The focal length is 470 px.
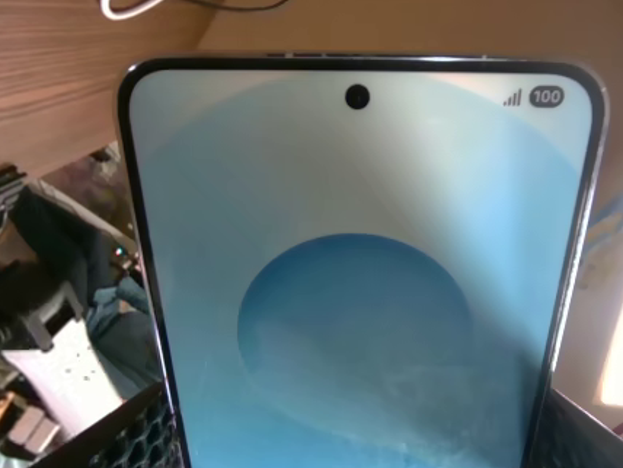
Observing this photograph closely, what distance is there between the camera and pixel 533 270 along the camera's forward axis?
0.255 feet

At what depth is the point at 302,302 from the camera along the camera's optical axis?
0.278 ft

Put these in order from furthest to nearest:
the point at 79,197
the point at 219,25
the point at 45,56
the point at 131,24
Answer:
1. the point at 79,197
2. the point at 219,25
3. the point at 131,24
4. the point at 45,56

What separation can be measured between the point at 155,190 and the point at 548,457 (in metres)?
0.08

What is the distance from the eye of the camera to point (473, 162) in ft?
0.24

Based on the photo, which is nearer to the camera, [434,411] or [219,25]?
[434,411]

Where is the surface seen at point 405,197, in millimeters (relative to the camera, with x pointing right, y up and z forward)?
(15, 6, 76)

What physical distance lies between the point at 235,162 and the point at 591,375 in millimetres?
2567

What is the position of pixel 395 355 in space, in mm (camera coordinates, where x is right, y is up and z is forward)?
(16, -22, 87)

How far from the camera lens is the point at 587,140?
69 millimetres

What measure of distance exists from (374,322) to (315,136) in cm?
3.5

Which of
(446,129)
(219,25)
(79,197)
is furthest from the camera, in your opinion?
(79,197)

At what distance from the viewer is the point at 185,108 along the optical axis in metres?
0.07

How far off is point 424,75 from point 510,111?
1.4cm

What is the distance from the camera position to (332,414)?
0.303 ft

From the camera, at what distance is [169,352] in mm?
90

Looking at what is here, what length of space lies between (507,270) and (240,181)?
1.86 inches

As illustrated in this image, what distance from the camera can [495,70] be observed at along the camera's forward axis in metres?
0.07

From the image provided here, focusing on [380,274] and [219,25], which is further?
[219,25]

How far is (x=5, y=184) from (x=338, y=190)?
2.002 feet

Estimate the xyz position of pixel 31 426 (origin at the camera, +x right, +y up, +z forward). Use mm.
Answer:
(-1067, -737, 1890)

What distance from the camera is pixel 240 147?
0.08 metres

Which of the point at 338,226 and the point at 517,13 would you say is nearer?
the point at 338,226
